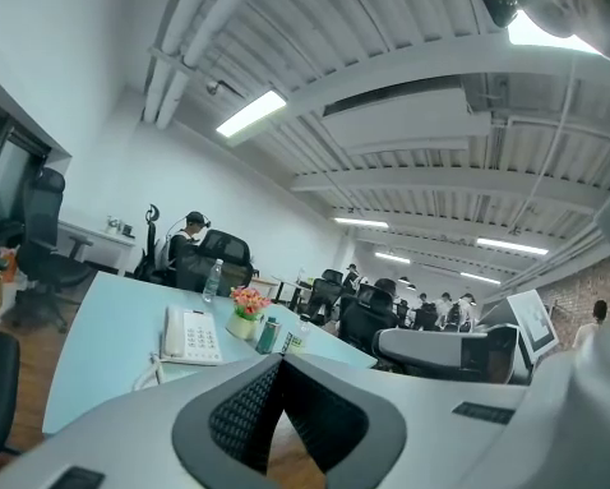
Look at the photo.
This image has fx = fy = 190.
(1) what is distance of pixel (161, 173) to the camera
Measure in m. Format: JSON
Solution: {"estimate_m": 2.48}
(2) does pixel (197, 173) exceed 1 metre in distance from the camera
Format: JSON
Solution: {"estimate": true}
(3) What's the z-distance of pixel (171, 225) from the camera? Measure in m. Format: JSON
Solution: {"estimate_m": 2.72}
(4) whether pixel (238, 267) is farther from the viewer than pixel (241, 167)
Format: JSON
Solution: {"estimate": false}
